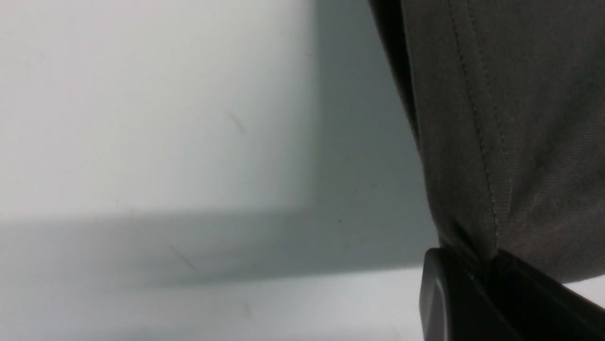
> Distance of the point at (540, 16) from the lens in cm?
17.8 centimetres or so.
> Find the distance between the point at (298, 177) and the camera. Give it in cm.
Its depth is about 20.7 centimetres.
> what is distance between the point at (205, 175) and the point at (298, 177)
Give it in cm.
The distance is about 4.4 centimetres.
